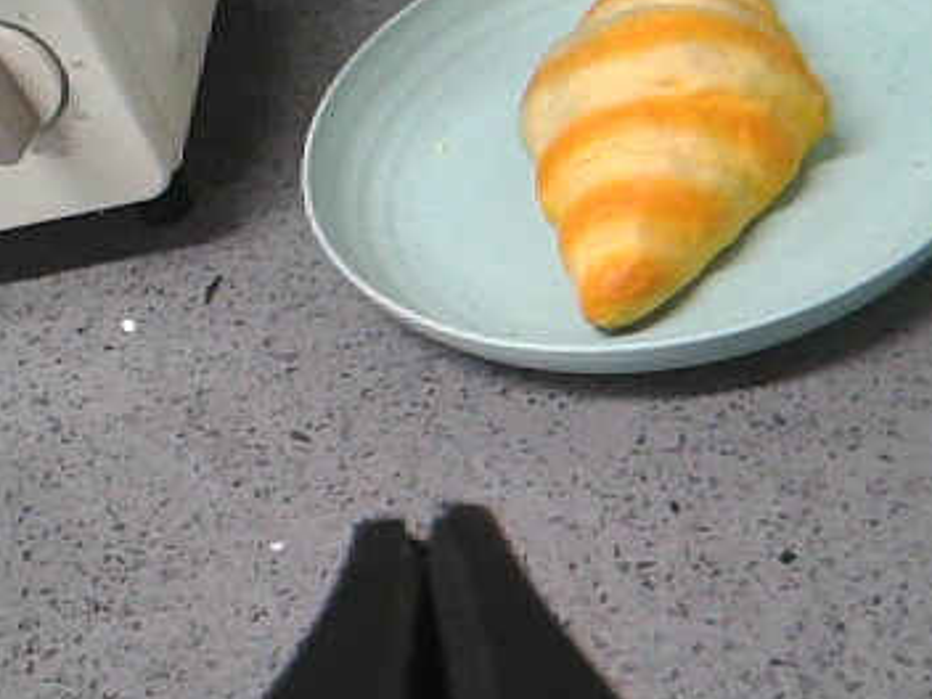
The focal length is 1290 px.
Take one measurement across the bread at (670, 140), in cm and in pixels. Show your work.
Real size ~ 7.4 cm
Edges: (569, 35), (751, 224)
Size in the image = sqrt((751 - 569)**2 + (224 - 35)**2) = 262 px
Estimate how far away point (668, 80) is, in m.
0.34
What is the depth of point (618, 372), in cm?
31.5
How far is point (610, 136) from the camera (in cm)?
33.6
